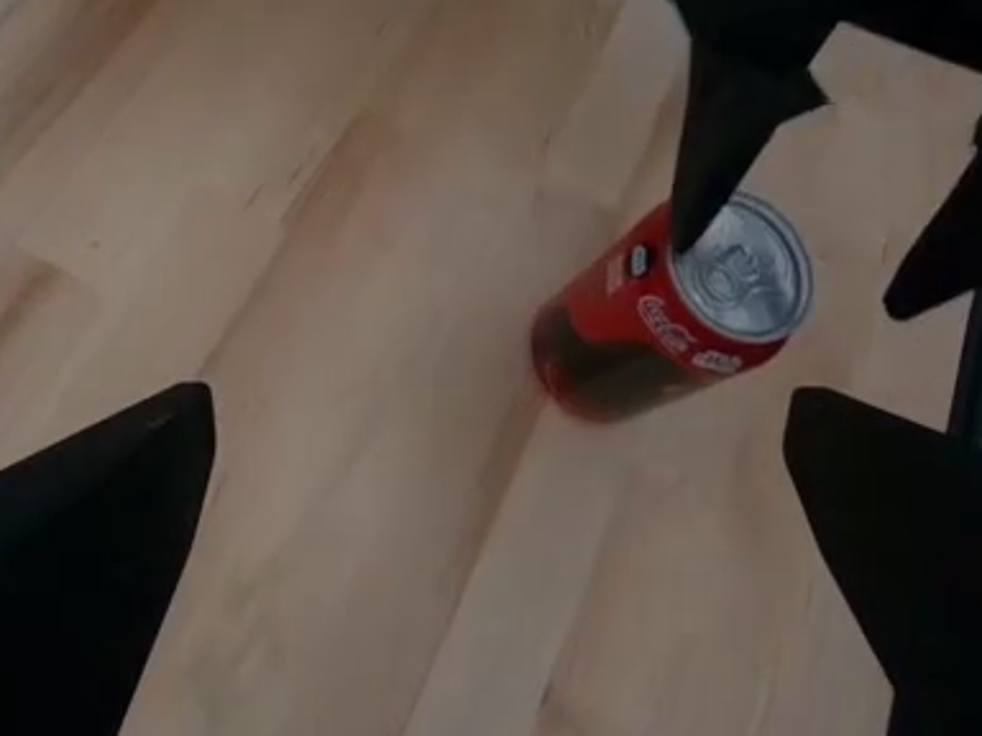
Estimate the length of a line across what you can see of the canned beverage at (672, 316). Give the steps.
Real span ≈ 6.1 cm
Opposite edges: (636, 222), (700, 387)
Span in the image = √((700 - 636)² + (387 - 222)²) = 177 px
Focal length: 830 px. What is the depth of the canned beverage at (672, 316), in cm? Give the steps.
Distance = focal length × real span / span in the image = 830 × 6.1 / 177 = 28.6 cm
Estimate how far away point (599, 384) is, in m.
0.326
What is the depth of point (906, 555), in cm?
8.5
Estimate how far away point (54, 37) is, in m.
0.380
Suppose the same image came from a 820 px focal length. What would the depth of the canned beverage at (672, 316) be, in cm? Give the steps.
Distance = focal length × real span / span in the image = 820 × 6.1 / 177 = 28.3 cm
